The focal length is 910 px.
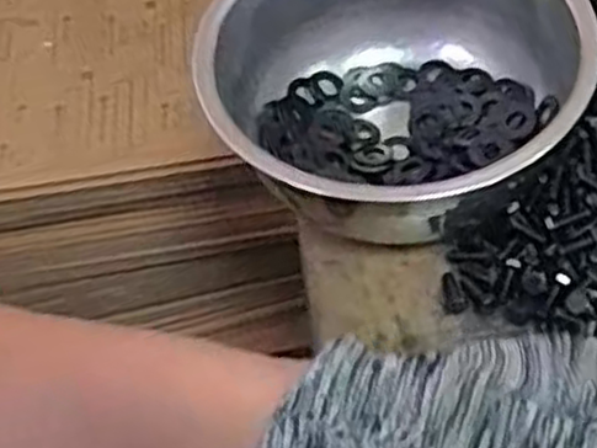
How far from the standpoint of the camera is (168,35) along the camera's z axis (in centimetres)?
72.8

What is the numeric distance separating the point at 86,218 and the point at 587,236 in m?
0.393

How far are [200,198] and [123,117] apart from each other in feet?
0.273

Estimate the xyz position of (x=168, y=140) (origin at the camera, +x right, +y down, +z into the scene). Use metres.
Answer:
(-0.087, -0.056, 0.658)

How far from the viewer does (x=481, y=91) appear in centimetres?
46.6

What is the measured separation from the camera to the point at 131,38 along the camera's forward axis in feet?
2.411

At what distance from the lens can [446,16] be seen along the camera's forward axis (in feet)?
1.536

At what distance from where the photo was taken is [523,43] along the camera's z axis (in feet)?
1.470

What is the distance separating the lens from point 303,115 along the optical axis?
0.469 meters

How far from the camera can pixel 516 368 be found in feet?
0.743

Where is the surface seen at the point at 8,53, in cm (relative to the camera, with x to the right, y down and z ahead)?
(-21.5, -12.7, 74.0)

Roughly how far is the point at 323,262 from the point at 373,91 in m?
0.111

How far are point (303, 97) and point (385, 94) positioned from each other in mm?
43

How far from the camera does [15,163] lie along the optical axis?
2.199 feet

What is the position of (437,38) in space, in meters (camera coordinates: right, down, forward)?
(0.073, -0.096, 0.474)

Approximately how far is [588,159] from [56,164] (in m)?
0.384

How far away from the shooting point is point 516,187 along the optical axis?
0.407 m
